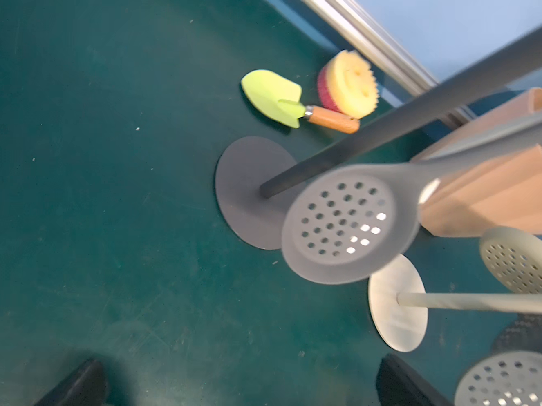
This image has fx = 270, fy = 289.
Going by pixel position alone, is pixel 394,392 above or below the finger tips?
below
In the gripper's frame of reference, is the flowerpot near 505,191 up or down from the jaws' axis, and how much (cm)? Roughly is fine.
down 6 cm
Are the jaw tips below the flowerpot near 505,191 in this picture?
yes
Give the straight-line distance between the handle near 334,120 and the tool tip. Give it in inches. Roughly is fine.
15 in
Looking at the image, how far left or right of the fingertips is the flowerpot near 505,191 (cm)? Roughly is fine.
right 35 cm
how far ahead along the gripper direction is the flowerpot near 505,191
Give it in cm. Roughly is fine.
27 cm
